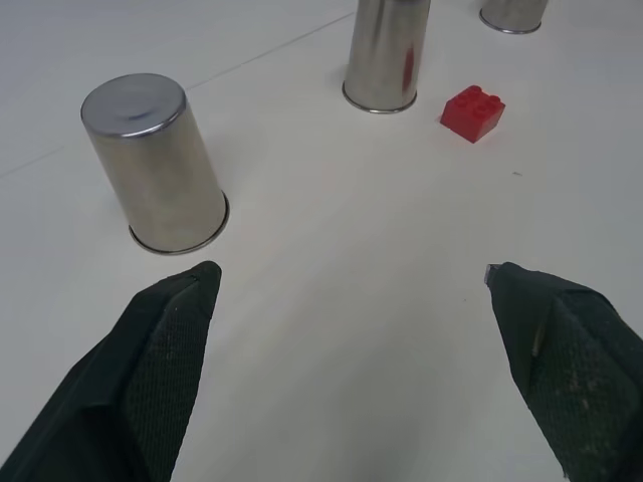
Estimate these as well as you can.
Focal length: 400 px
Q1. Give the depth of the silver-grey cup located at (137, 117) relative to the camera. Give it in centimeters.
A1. 18.1 centimeters

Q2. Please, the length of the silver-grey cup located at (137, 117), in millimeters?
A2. 99 millimeters

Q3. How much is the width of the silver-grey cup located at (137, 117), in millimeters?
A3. 51 millimeters

